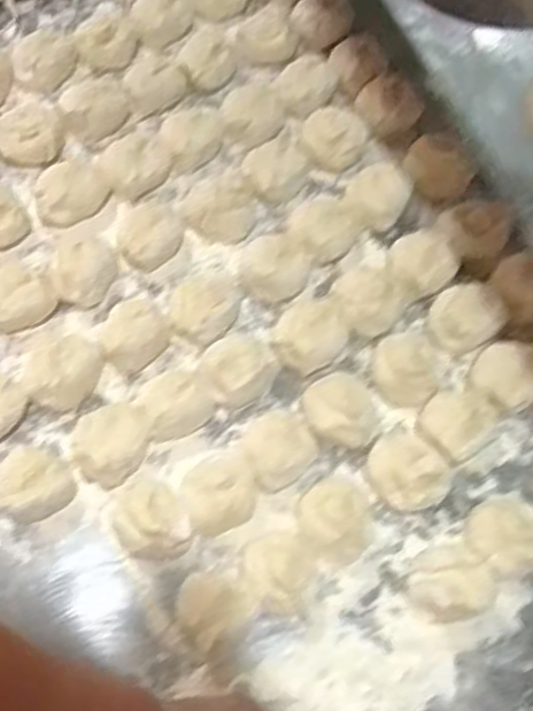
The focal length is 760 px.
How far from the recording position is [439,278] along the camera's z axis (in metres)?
0.60

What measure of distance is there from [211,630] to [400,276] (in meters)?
0.29

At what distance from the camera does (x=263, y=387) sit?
0.55 m

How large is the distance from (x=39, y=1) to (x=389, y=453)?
50.5 cm

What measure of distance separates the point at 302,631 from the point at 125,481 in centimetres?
15.4

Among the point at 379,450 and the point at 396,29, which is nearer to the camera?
the point at 379,450

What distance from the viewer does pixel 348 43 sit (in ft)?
2.21

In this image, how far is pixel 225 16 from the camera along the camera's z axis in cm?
69.2

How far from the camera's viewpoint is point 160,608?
1.612 feet

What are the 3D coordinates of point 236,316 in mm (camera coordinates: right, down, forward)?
(-25, -29, 582)

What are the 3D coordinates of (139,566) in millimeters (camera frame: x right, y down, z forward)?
(-86, 142, 501)

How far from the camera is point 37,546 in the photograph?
494 millimetres

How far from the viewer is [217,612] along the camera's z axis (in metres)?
0.46

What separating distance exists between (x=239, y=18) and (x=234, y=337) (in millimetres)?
315

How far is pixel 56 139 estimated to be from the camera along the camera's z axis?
60.5 cm

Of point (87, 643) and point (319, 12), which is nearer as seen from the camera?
point (87, 643)

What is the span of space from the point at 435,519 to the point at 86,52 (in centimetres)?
47.4

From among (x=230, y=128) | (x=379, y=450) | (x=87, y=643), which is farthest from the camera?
(x=230, y=128)

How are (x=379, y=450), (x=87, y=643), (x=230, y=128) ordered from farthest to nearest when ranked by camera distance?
1. (x=230, y=128)
2. (x=379, y=450)
3. (x=87, y=643)

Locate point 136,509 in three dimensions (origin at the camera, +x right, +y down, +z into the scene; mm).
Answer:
(-85, 99, 482)

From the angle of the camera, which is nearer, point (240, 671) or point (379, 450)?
point (240, 671)

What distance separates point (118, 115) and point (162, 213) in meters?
0.11

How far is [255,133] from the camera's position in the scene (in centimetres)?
63.9
